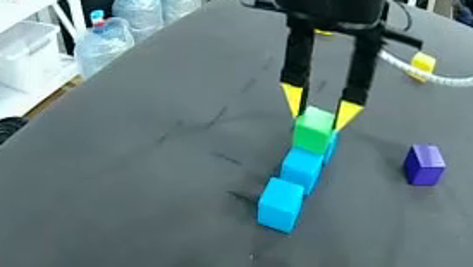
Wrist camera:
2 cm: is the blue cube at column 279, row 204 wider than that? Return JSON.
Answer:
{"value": true}
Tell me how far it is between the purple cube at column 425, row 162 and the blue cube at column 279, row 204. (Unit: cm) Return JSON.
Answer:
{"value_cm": 15.6}
